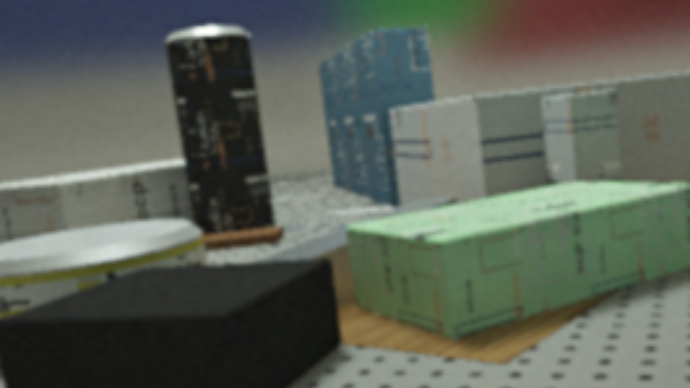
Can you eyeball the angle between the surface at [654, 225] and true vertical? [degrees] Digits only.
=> 0
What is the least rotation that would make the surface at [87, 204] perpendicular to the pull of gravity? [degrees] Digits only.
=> 90
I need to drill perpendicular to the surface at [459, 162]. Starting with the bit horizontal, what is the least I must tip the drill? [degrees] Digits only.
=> 0
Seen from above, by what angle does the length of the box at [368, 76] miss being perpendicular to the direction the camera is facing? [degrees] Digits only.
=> 80
